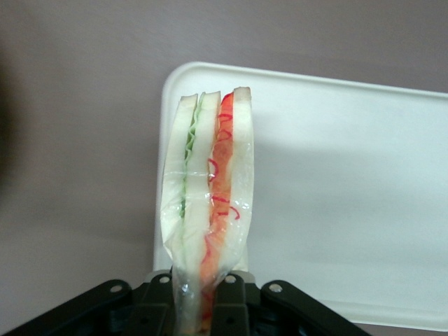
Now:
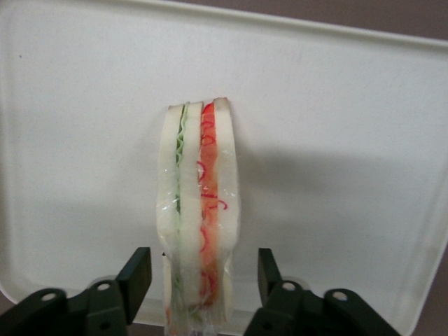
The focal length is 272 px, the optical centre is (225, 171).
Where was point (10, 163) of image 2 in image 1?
hidden
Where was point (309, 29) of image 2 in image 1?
[413, 93]
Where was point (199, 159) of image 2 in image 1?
moved
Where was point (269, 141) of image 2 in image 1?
[376, 173]
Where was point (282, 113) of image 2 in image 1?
[388, 153]
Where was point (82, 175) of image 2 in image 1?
hidden
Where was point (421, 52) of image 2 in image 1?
out of view
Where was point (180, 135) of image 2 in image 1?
moved
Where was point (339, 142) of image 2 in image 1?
[429, 173]
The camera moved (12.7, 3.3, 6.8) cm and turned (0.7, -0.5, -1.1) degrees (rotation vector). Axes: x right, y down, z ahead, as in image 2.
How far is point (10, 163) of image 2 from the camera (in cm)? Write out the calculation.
Same point in image 1: hidden, so can't triangulate
Estimated depth ≈ 22.3 cm
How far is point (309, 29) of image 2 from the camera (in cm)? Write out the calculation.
Same point in image 1: (413, 93)
Lens distortion: small
Without the rotation = (413, 93) rotated by (-0.7, 0.5, 1.1) degrees = (417, 100)
Disparity in x = 417 - 309 = 108 px
Pixels from centre = 417 - 225 = 192 px
Depth = (focal length · move right - pixels from centre · move ahead) / disparity = (272 · 12.7 - 192 · 6.8) / 108 = (3454.4 - 1305.6) / 108 = 2148.8 / 108 = 19.9 cm
